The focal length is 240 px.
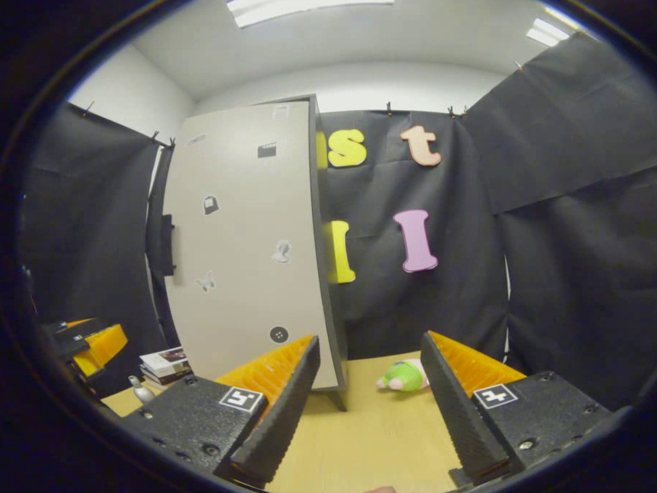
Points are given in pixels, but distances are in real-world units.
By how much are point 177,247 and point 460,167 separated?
3.477 ft

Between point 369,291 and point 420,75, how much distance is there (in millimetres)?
1416

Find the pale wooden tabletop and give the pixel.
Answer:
(369, 444)

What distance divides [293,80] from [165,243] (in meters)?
1.349

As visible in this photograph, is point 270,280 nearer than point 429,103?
Yes

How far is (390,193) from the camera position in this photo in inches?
33.36

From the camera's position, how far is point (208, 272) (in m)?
0.393

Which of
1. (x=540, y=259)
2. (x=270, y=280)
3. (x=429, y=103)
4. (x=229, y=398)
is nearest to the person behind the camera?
(x=229, y=398)

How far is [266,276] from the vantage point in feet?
1.240

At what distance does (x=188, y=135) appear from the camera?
1.346ft

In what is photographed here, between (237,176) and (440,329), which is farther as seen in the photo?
(440,329)

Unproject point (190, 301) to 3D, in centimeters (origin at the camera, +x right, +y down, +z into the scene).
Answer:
(-28.3, 12.2, 39.8)

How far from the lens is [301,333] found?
1.195 ft

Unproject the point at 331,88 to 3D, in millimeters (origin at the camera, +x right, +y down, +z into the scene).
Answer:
(-27, -1015, 1037)

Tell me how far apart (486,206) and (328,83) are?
1167 millimetres

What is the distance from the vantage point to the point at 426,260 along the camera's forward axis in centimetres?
81.0

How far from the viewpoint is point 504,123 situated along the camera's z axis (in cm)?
64.5

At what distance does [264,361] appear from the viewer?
11.3 centimetres
